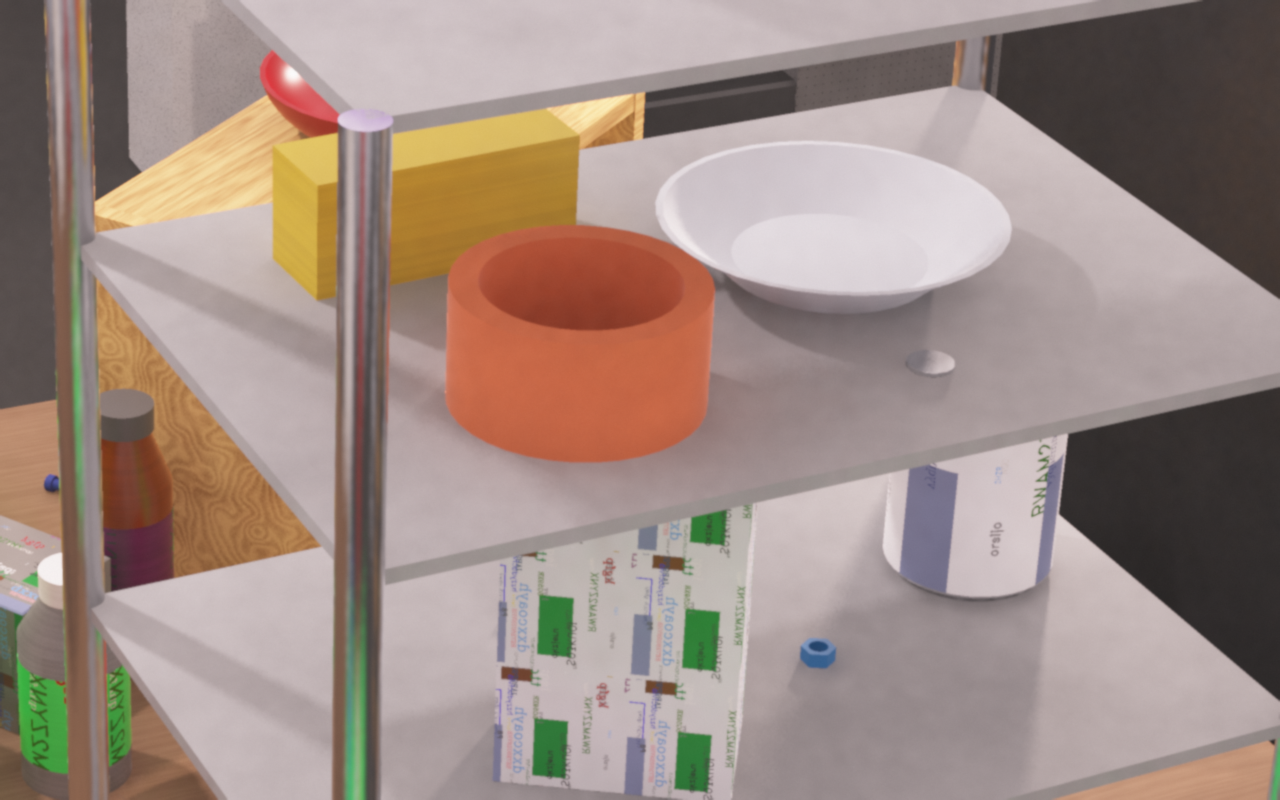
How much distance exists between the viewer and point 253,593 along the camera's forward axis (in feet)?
5.132

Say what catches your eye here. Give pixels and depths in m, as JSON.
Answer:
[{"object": "coin", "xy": [930, 363], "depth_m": 1.409}, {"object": "block", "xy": [430, 194], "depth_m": 1.440}]

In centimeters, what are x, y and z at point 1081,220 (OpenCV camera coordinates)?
(18.3, -7.4, 153.3)

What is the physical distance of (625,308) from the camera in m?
1.395

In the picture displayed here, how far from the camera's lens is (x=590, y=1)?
1273 millimetres

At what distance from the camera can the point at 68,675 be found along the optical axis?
61.64 inches

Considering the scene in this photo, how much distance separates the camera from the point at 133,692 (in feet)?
5.943

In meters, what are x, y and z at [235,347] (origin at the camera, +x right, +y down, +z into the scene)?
(-0.153, -0.020, 1.398)

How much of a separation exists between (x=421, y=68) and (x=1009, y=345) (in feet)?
1.038

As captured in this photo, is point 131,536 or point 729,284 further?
point 131,536

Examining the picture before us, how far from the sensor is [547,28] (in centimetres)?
125.0

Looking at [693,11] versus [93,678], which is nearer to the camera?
[693,11]

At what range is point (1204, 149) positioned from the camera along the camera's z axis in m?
2.088

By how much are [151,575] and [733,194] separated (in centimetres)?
43.7

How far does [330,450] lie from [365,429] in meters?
0.114

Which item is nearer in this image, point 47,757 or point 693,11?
point 693,11

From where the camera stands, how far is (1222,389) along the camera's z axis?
141.0 centimetres

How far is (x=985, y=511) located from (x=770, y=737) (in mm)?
149
